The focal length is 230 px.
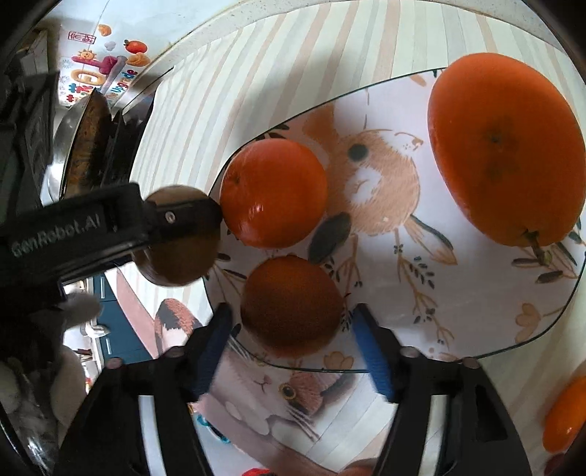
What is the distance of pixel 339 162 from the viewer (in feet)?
0.43

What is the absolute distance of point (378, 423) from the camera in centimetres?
12.0

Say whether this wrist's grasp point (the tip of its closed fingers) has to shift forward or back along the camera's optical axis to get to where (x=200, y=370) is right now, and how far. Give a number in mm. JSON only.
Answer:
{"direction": "back", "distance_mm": 62}

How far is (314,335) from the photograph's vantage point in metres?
0.10

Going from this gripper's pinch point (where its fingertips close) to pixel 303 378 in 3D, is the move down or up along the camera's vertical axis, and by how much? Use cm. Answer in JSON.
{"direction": "down", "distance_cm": 6.2}

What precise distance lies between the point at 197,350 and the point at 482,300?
5.46 inches

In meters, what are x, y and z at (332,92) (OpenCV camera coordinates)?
(0.032, -0.122, 0.144)

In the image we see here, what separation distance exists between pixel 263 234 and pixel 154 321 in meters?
0.29

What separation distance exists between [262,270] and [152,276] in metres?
0.06

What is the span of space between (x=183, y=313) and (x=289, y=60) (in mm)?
298

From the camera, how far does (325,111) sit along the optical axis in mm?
119

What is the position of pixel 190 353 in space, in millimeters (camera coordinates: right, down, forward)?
(-37, 39, 71)

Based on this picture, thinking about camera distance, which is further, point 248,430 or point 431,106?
point 248,430

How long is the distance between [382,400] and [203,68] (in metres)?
0.45

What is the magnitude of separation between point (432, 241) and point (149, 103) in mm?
570

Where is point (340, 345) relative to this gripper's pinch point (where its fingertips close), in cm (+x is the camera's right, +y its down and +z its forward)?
(2.8, 2.1, -0.6)

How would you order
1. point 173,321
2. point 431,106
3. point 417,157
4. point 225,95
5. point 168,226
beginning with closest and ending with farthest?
1. point 431,106
2. point 168,226
3. point 417,157
4. point 225,95
5. point 173,321

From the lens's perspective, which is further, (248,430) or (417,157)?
(248,430)

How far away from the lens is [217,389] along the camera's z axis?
0.21 m

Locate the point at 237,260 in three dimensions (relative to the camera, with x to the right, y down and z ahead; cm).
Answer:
(-4.1, 0.9, 17.1)

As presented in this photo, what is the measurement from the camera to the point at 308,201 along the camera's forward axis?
104 millimetres

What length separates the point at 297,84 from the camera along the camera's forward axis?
0.16 metres

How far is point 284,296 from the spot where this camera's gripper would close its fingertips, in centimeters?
3.6

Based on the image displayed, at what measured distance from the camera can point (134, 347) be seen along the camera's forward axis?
3.867ft

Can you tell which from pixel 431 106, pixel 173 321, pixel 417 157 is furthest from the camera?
pixel 173 321

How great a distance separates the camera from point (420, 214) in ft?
0.36

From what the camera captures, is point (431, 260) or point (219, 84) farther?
point (219, 84)
